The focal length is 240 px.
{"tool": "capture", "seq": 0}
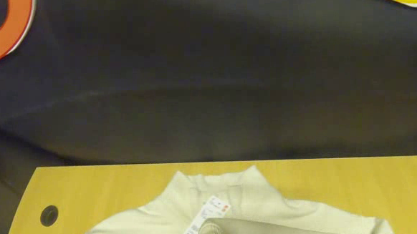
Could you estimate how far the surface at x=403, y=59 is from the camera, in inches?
10.2 inches.
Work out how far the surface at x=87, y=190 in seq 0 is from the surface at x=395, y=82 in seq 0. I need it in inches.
25.0 inches.
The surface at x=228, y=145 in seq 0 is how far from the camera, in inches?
16.5 inches.
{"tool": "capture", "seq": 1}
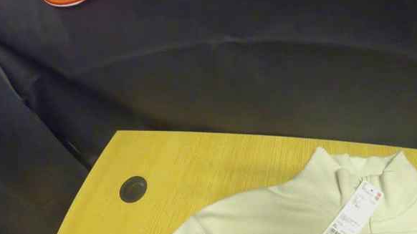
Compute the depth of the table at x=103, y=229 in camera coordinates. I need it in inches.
12.5 inches.
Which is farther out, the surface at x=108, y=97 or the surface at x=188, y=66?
The surface at x=108, y=97.
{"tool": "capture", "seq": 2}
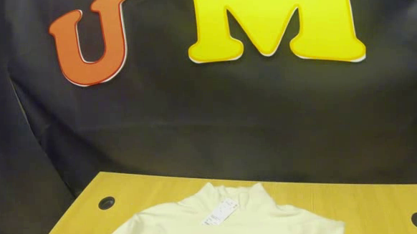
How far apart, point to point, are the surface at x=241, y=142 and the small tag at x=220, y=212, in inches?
8.0 inches.
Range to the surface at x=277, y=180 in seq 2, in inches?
23.3 inches.
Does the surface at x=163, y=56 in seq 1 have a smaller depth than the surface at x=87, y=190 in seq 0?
Yes.
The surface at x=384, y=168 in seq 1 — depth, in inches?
10.6 inches.
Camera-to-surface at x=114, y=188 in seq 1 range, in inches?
15.2 inches.
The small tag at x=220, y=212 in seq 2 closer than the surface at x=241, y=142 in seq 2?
Yes.
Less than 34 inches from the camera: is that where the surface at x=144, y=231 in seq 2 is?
Yes.
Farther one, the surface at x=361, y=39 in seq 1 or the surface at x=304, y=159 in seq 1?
The surface at x=304, y=159 in seq 1.
